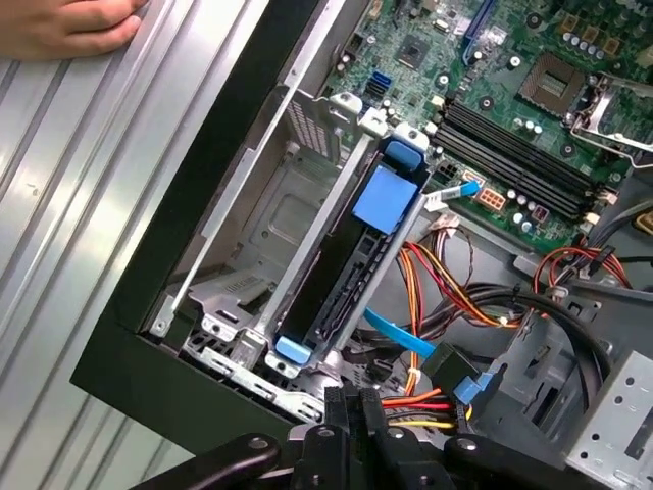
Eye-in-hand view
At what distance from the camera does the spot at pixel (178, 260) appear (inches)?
7.0 in
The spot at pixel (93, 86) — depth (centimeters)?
35.0 cm
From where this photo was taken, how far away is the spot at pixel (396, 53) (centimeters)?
32.0 cm
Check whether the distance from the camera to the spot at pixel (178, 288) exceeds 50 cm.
no
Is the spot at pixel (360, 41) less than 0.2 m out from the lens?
no
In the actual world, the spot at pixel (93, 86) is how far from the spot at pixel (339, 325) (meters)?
0.316 m
